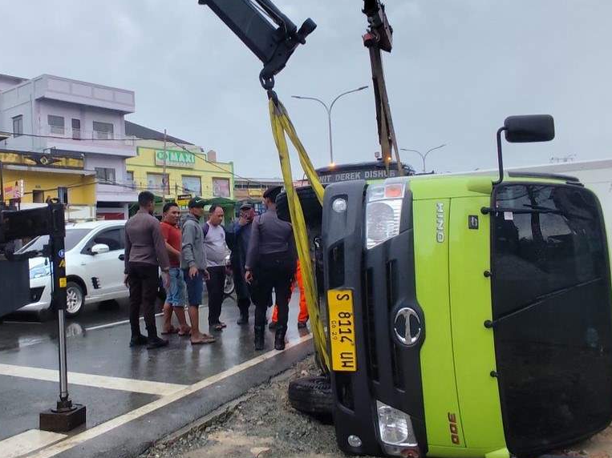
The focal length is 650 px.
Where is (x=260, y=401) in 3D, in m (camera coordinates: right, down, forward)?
(-0.39, 1.39, 5.36)

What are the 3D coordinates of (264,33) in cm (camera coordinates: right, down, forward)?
(-37, -170, 555)

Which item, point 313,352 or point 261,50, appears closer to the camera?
point 261,50

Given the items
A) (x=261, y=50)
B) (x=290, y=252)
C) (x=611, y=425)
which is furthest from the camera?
(x=290, y=252)

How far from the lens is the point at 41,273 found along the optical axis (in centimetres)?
945

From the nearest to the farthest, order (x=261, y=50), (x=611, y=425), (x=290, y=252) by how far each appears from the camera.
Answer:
(x=611, y=425), (x=261, y=50), (x=290, y=252)

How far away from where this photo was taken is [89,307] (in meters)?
11.8

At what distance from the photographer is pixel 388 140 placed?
7.51m

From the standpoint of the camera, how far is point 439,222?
3742mm

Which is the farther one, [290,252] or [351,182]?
[290,252]

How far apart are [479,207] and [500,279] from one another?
0.41m

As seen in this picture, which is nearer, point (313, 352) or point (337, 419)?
point (337, 419)

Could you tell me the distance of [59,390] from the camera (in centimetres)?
517

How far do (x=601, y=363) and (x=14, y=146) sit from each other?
39961 millimetres

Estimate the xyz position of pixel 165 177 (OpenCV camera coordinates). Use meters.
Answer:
(-9.57, -3.53, 43.35)

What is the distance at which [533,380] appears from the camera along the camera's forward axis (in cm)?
379

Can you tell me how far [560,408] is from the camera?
3905mm

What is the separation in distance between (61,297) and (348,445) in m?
2.29

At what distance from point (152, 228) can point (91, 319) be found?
11.6ft

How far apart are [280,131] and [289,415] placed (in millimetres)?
2162

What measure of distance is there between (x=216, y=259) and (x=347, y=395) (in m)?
4.92

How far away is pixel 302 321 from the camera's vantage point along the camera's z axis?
368 inches

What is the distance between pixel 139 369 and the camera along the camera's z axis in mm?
6520
